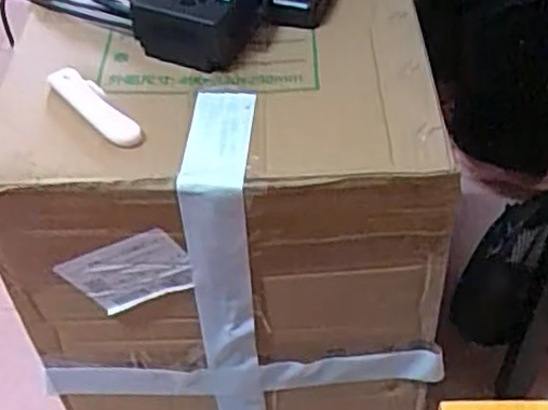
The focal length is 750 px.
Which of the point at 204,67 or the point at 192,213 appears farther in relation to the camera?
the point at 204,67

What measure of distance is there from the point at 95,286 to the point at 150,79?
161 millimetres

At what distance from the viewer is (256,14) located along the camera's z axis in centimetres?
58.8

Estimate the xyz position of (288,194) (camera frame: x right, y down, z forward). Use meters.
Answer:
(0.009, -0.007, 0.496)

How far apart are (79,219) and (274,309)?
17.5 centimetres

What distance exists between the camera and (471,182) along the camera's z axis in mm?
1094

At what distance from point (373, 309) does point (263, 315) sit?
90mm

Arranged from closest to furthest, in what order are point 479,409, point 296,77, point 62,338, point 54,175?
point 479,409 < point 54,175 < point 296,77 < point 62,338

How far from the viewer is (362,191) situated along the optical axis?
50.0 centimetres

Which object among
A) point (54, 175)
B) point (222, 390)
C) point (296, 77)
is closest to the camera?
point (54, 175)

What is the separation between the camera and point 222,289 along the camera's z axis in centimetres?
57.6

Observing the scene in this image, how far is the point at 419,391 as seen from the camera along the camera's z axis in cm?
72.4

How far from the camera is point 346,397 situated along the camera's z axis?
0.723 metres

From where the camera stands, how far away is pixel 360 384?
2.323ft

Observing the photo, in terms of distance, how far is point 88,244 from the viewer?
53.9 cm

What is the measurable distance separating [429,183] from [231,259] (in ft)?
0.502

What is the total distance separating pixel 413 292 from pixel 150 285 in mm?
206

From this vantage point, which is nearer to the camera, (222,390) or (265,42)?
(265,42)

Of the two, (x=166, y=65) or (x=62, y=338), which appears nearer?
(x=166, y=65)

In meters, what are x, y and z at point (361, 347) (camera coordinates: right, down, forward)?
(0.076, 0.124, 0.658)

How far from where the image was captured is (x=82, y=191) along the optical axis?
497mm

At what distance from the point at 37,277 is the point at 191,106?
0.171 m

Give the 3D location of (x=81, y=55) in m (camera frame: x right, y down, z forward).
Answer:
(-0.146, -0.114, 0.573)
